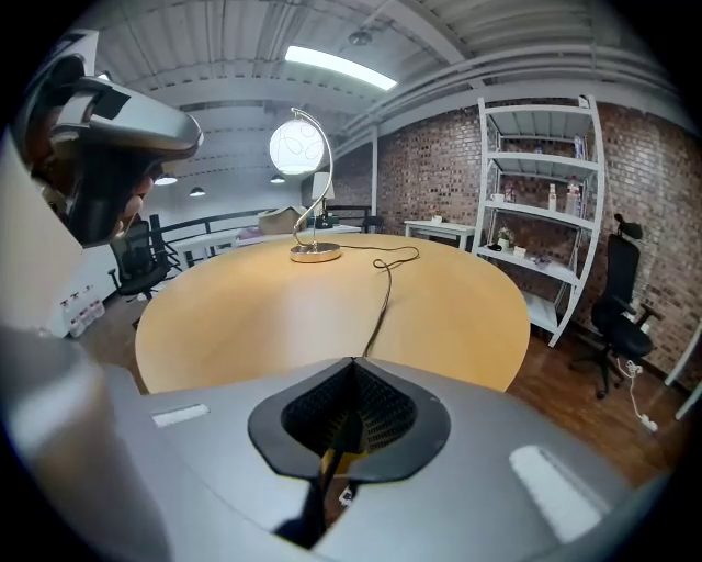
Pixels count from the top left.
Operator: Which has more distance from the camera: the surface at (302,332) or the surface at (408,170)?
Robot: The surface at (408,170)
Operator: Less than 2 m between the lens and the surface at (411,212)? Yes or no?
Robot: No
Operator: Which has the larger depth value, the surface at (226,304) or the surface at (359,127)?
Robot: The surface at (359,127)
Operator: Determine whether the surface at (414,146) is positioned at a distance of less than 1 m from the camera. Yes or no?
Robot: No
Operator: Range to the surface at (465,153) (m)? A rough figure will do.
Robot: 1.5 m
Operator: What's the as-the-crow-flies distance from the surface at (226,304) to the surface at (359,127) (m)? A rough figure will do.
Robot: 3.8 m
